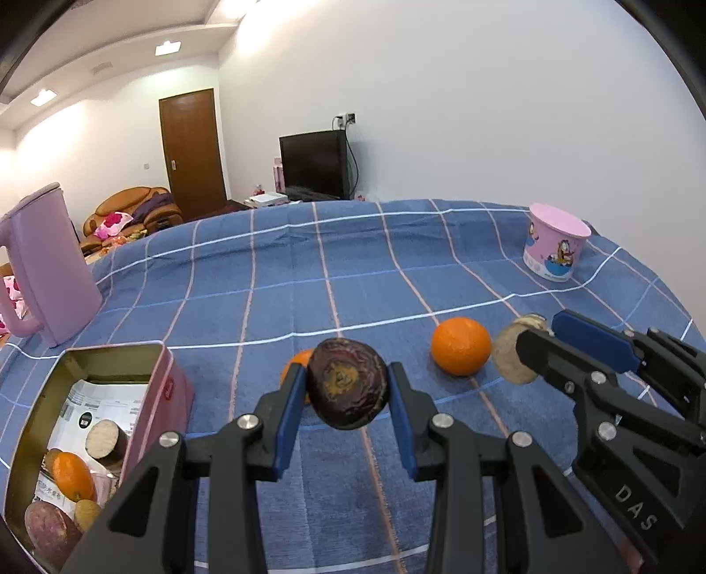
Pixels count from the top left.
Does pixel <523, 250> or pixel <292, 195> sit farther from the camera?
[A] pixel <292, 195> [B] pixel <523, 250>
[A]
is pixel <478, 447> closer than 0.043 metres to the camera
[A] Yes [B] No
[B]
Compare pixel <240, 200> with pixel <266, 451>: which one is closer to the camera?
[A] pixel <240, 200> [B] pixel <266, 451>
[B]
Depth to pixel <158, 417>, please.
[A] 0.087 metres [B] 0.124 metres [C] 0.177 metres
[B]
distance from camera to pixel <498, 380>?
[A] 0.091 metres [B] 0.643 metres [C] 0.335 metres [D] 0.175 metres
[D]
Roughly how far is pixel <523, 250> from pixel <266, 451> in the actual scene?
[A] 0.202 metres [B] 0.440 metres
[B]
